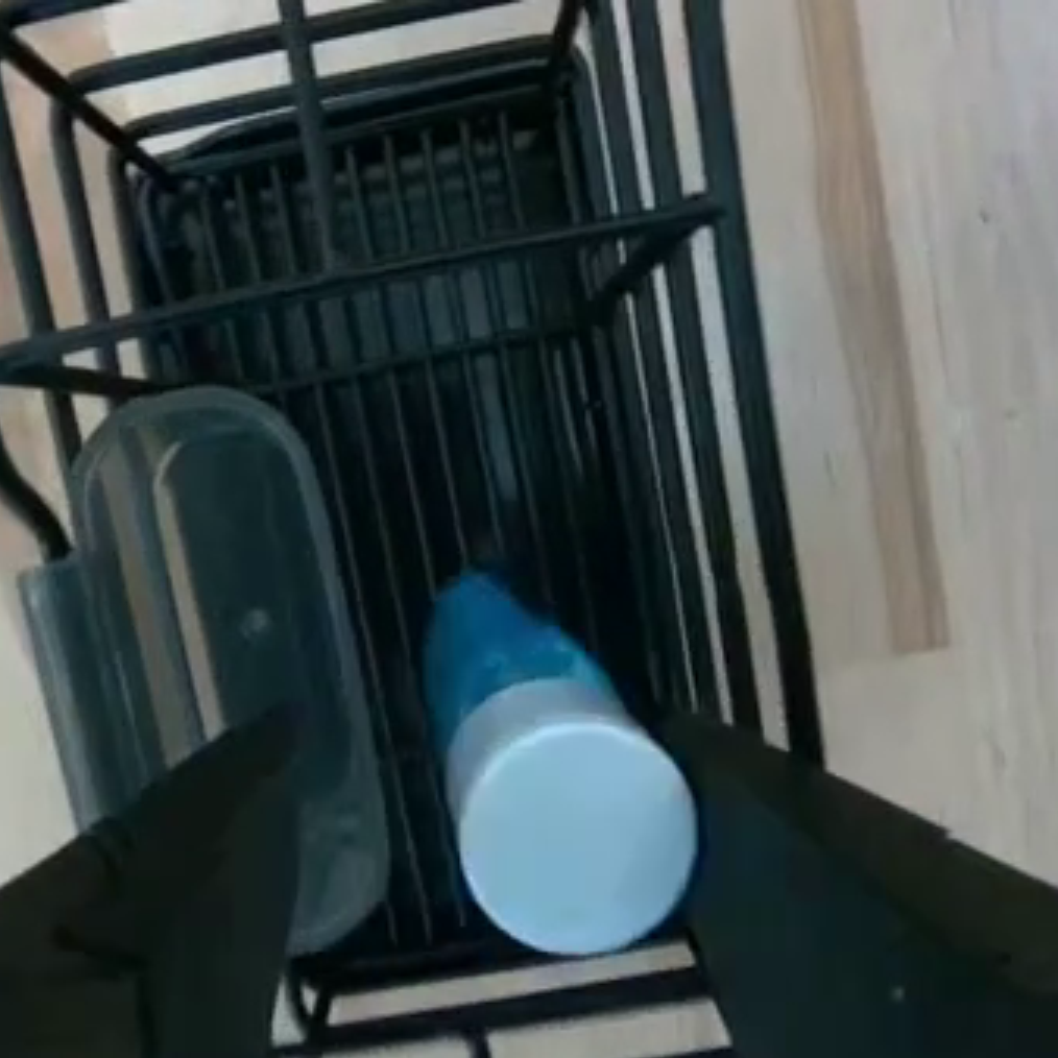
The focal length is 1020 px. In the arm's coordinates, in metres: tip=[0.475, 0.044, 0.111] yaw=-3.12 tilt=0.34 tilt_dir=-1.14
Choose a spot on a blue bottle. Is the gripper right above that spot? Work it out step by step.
Blue bottle: at (549, 796)
Going straight down, the gripper lands at: (487, 749)
Error right in the picture ≈ 0.006 m
Error up in the picture ≈ 0.000 m
Picture right, in the arm's axes = (cos(yaw), sin(yaw)) = (cos(-3.12), sin(-3.12)) = (-1.000, -0.022)
Picture up, in the arm's axes = (-sin(yaw), cos(yaw)) = (0.022, -1.000)
Move = error right · picture right + error up · picture up = 0.006 · (-1.000, -0.022) + 0.000 · (0.022, -1.000) = (-0.006, 0.000) m
New position = tip + move = (0.475, 0.044) + (-0.006, 0.000) = (0.469, 0.044) m
Distance to move = √((-0.006)² + 0.000²) = 0.006 m
Lined up (within 0.02 m)? 0.006 < 0.02, so yes
